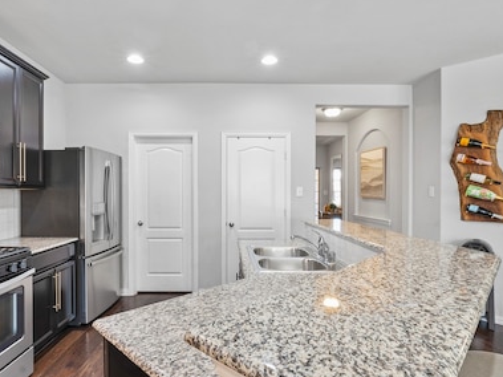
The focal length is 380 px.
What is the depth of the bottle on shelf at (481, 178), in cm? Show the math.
Endpoints: (465, 176), (501, 183)
True size ≈ 34.2 cm
Size in pixels = √((501 - 465)² + (183 - 176)²) = 37 px
Distance = focal length × true size / size in pixels = 380 × 34.2 / 37 = 351.2 cm
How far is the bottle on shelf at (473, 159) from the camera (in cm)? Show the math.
Endpoints: (455, 157), (492, 163)
True size ≈ 35.5 cm
Size in pixels = √((492 - 455)² + (163 - 157)²) = 37 px
Distance = focal length × true size / size in pixels = 380 × 35.5 / 37 = 364.6 cm
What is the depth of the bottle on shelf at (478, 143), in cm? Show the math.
Endpoints: (456, 143), (495, 146)
True size ≈ 36.6 cm
Size in pixels = √((495 - 456)² + (146 - 143)²) = 39 px
Distance = focal length × true size / size in pixels = 380 × 36.6 / 39 = 356.6 cm
